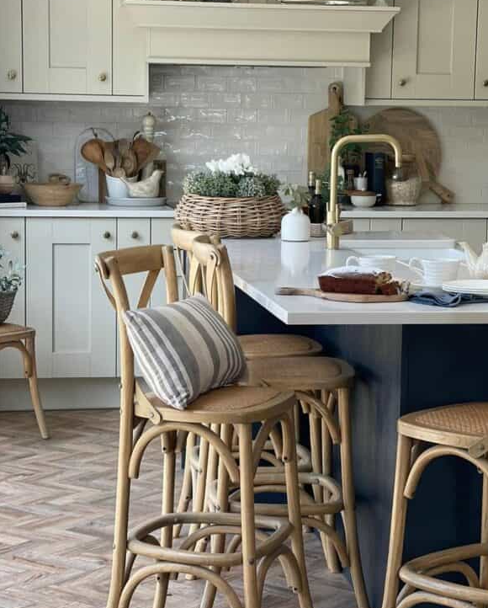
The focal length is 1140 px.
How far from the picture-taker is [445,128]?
21.2 feet

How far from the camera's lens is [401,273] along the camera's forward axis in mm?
3447

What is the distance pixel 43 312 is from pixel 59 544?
6.64ft

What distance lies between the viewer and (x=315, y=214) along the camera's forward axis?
185 inches

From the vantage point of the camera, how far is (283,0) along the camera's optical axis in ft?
18.6

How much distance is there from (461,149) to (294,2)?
4.71ft

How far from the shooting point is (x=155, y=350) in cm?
268

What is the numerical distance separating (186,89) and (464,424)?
13.0ft

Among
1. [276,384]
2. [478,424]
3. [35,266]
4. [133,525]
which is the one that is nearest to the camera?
[478,424]

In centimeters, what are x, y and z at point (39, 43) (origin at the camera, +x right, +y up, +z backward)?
(-101, 130, -568)

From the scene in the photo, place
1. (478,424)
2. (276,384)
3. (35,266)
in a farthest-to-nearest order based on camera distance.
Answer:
(35,266)
(276,384)
(478,424)

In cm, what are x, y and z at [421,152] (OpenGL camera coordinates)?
(100, 86, -643)

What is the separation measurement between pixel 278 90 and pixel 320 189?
4.32 feet

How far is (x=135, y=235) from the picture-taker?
222 inches

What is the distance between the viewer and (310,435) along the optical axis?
369 centimetres

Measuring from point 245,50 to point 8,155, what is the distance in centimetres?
139

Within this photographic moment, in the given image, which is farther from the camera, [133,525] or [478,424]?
[133,525]

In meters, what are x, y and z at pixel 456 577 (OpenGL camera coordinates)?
(0.55, -0.71, -2.98)

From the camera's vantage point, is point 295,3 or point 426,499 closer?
point 426,499

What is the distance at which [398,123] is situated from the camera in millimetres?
6423

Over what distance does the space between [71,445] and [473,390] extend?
8.62 ft

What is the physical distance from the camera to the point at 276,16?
18.5 feet

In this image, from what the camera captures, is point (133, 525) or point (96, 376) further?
point (96, 376)
